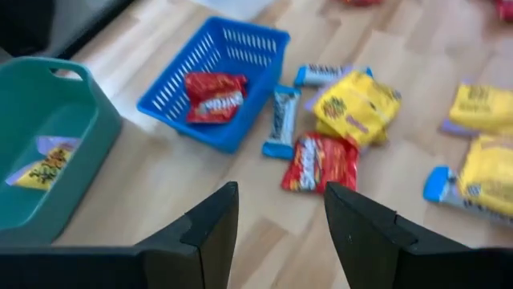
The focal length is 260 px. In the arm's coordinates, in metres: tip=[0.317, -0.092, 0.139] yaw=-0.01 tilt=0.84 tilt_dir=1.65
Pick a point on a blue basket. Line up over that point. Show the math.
Blue basket: pixel (234, 47)
Spot straight below the gripper: (287, 242)
Error right in the picture ~ -0.056 m
Error up in the picture ~ 0.238 m
Picture right, in the arm's axes = (cos(yaw), sin(yaw)) = (cos(-0.01), sin(-0.01)) = (1.000, -0.010)
Picture up, in the arm's axes = (-sin(yaw), cos(yaw)) = (0.010, 1.000)
Move = error right * picture right + error up * picture up = -0.056 * (1.000, -0.010) + 0.238 * (0.010, 1.000) = (-0.054, 0.239) m
Goal = tip + move = (0.317, -0.092) + (-0.054, 0.239) = (0.263, 0.147) m
Length of the move = sqrt((-0.054)**2 + 0.239**2) = 0.245 m
Lined up already (within 0.02 m)? 0.245 >= 0.02, so no
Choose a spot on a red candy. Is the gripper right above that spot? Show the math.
Red candy: pixel (325, 160)
Spot straight below the gripper: (287, 242)
Error right in the picture ~ 0.040 m
Error up in the picture ~ 0.072 m
Picture right, in the arm's axes = (cos(yaw), sin(yaw)) = (cos(-0.01), sin(-0.01)) = (1.000, -0.010)
Picture up, in the arm's axes = (-sin(yaw), cos(yaw)) = (0.010, 1.000)
Move = error right * picture right + error up * picture up = 0.040 * (1.000, -0.010) + 0.072 * (0.010, 1.000) = (0.041, 0.072) m
Goal = tip + move = (0.317, -0.092) + (0.041, 0.072) = (0.358, -0.020) m
Length of the move = sqrt(0.041**2 + 0.072**2) = 0.083 m
Lined up (within 0.02 m)? 0.083 >= 0.02, so no
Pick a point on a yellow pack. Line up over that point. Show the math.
Yellow pack: pixel (485, 184)
Spot straight below the gripper: (287, 242)
Error right in the picture ~ 0.164 m
Error up in the picture ~ 0.037 m
Picture right, in the arm's axes = (cos(yaw), sin(yaw)) = (cos(-0.01), sin(-0.01)) = (1.000, -0.010)
Picture up, in the arm's axes = (-sin(yaw), cos(yaw)) = (0.010, 1.000)
Move = error right * picture right + error up * picture up = 0.164 * (1.000, -0.010) + 0.037 * (0.010, 1.000) = (0.164, 0.035) m
Goal = tip + move = (0.317, -0.092) + (0.164, 0.035) = (0.481, -0.057) m
Length of the move = sqrt(0.164**2 + 0.035**2) = 0.168 m
Lined up already (within 0.02 m)? 0.168 >= 0.02, so no
